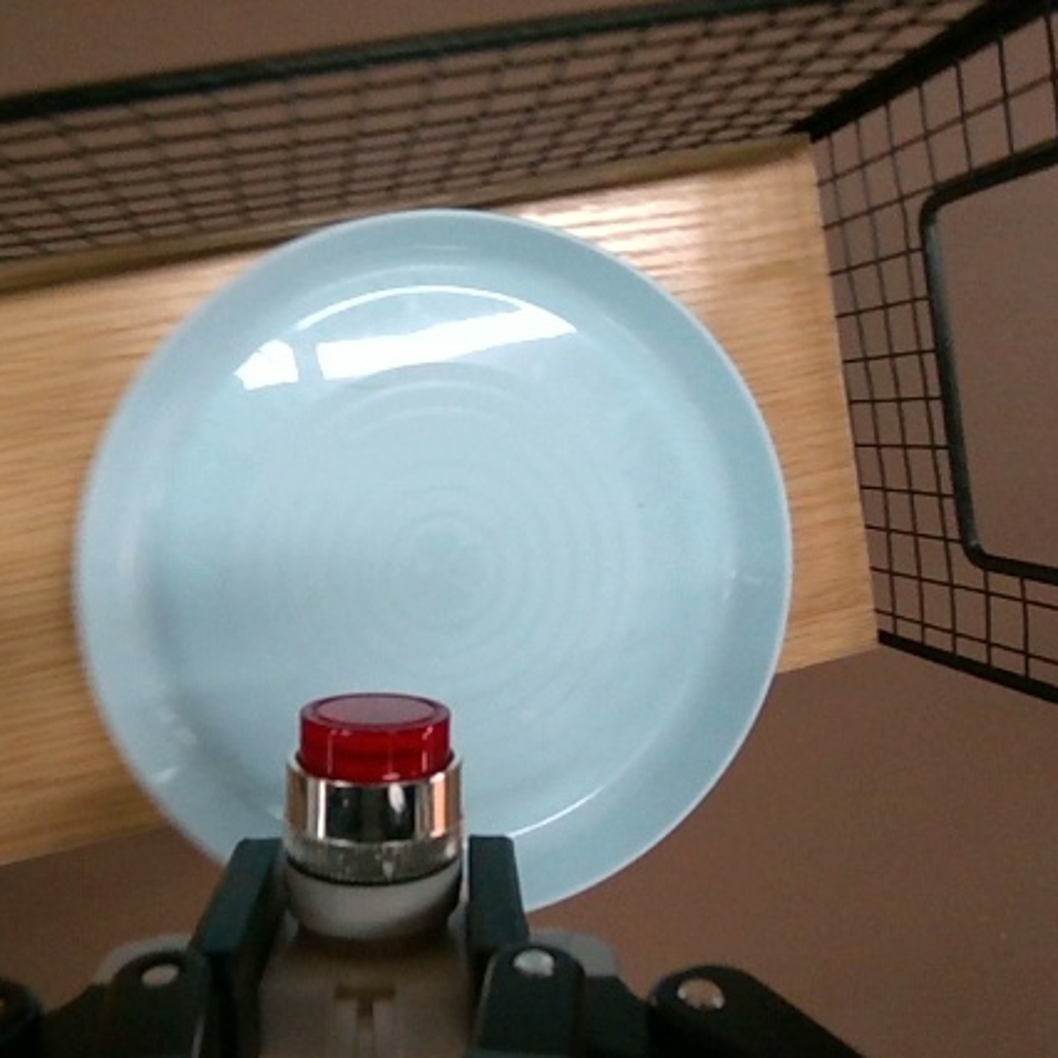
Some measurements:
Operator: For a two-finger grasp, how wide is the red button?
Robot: 22 millimetres
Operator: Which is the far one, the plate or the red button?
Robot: the plate
